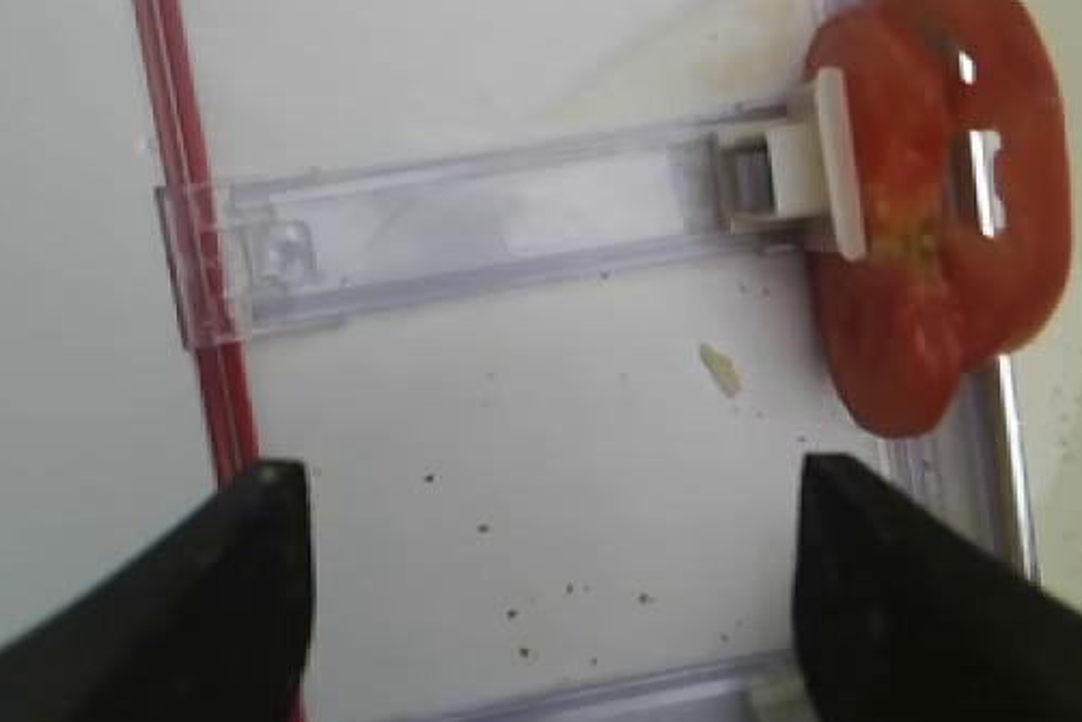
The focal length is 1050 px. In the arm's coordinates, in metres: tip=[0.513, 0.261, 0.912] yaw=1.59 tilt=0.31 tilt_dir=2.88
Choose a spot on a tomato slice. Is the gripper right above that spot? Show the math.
Tomato slice: pixel (945, 296)
Where the gripper would land: (496, 354)
Error right in the image ≈ 0.089 m
Error up in the image ≈ 0.018 m
Image right, in the arm's axes = (cos(yaw), sin(yaw)) = (cos(1.59), sin(1.59)) = (-0.019, 1.000)
Image up, in the arm's axes = (-sin(yaw), cos(yaw)) = (-1.000, -0.019)
Move = error right · image right + error up · image up = 0.089 · (-0.019, 1.000) + 0.018 · (-1.000, -0.019) = (-0.020, 0.089) m
Target = tip + move = (0.513, 0.261) + (-0.020, 0.089) = (0.493, 0.350) m
Distance to move = √((-0.020)² + 0.089²) = 0.091 m
Lined up (within 0.02 m)? 0.091 ≥ 0.02, so no
